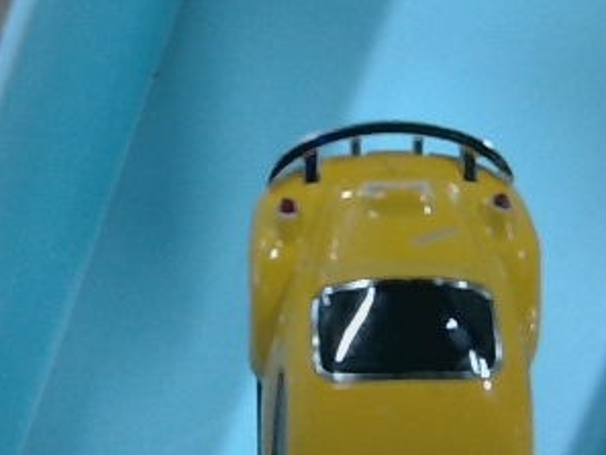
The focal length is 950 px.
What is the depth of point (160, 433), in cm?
28.7
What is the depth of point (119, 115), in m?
0.26
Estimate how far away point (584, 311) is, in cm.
28.6
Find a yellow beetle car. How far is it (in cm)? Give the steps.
Pixel: (396, 247)
Endpoints: (260, 394), (529, 394)
Apparent size = 529 - 260 = 269 px
Real size ≈ 4.4 cm
Distance = focal length · real size / apparent size = 950 · 4.4 / 269 = 15.5 cm
